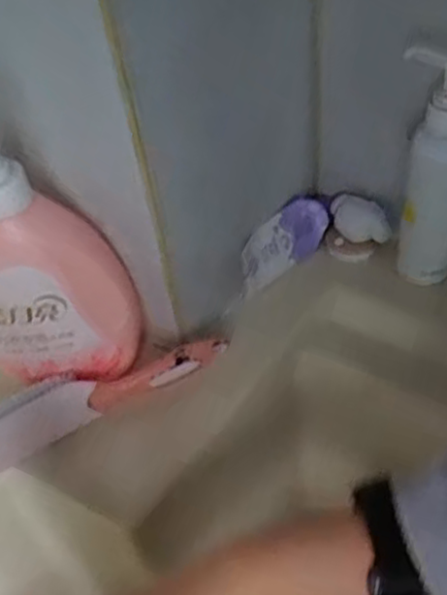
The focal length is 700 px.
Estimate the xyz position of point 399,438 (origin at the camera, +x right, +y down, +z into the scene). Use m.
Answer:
(0.149, 0.118, 0.569)

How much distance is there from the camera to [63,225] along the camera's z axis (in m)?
0.471

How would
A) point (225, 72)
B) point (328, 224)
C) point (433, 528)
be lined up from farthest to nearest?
1. point (328, 224)
2. point (225, 72)
3. point (433, 528)

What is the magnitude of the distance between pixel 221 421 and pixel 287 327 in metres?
0.093

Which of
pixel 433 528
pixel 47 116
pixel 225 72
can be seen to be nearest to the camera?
pixel 433 528

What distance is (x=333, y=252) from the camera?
620mm

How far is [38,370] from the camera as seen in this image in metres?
0.513

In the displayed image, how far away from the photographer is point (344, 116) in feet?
2.092

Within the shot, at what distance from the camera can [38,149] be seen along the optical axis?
48.2 cm

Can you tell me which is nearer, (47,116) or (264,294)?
(47,116)

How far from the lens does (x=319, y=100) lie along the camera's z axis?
61.2cm

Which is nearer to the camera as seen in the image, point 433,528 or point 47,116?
point 433,528

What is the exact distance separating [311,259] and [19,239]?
0.250m

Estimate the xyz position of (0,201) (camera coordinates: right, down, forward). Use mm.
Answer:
(-125, -52, 439)

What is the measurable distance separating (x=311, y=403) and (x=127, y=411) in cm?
16.0

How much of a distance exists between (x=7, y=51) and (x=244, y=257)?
0.211 m

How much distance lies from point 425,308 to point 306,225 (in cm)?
13.0

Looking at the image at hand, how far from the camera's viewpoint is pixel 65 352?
19.96 inches

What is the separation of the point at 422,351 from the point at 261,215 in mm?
175

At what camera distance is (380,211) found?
603mm

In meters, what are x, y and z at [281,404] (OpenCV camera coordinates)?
(0.049, 0.090, 0.582)

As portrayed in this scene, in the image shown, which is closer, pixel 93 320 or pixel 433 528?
pixel 433 528

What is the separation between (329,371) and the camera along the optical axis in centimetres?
56.7
